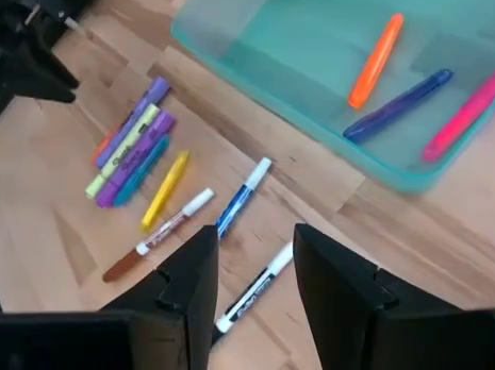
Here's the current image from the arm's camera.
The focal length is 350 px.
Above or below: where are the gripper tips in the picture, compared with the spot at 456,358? Above.
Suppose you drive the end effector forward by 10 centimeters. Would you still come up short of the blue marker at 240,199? Yes.
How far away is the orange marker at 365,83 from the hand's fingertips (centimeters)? 21.1 centimeters.
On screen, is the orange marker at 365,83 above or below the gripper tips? Above.
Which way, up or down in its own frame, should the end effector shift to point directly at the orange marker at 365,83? Up.
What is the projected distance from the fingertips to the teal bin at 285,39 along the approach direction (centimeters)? 26.0 centimeters.
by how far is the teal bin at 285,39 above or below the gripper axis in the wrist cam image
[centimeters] Up by 6.5 centimeters.
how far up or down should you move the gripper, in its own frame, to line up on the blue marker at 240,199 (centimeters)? Down by 6.2 centimeters.
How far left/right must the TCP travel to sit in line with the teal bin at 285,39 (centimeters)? Right by 4.5 centimeters.
